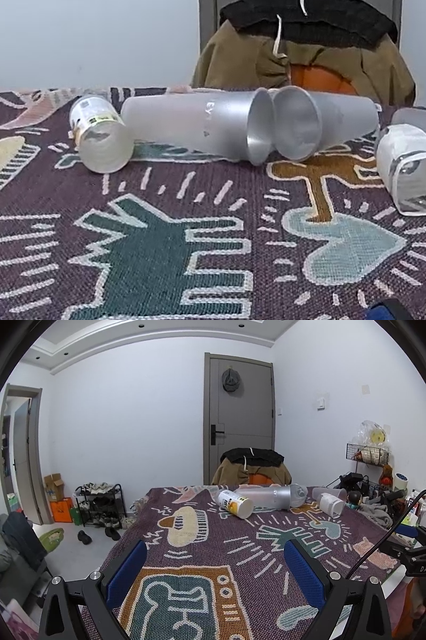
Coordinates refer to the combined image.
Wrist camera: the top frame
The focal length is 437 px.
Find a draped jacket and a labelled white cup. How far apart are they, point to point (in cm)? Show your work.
Draped jacket: at (306, 43), depth ≈ 111.5 cm
Labelled white cup: at (99, 133), depth ≈ 45.9 cm
Gap in the image plane ≈ 53.3 cm
Depth gap = 111.5 - 45.9 = 65.6 cm
Distance = √(gap in the image plane² + depth gap²) = √(53.3² + 65.6²) = 84.5 cm
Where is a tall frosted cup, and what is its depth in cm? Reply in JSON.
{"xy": [200, 126], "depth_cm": 48.3}
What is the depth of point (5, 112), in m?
0.661
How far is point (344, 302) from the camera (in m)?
0.278
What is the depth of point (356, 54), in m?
1.044
